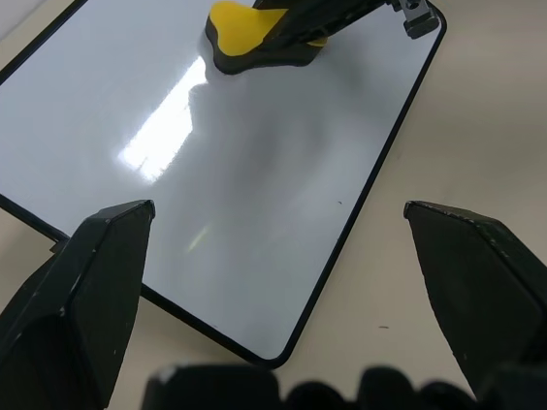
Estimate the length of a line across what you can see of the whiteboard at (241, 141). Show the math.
Actual size: about 18.7 cm
Endpoints: (40, 39), (361, 203)
Apparent size = sqrt((361 - 40)^2 + (203 - 39)^2) = 360 px
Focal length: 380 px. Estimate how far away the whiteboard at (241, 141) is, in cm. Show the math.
Depth = focal length * actual size / apparent size = 380 * 18.7 / 360 = 19.7 cm
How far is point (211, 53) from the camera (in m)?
0.214
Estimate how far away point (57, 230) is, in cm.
16.4
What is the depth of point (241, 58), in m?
0.205
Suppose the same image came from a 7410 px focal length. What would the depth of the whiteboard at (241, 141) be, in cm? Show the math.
Depth = focal length * actual size / apparent size = 7410 * 18.7 / 360 = 384.9 cm
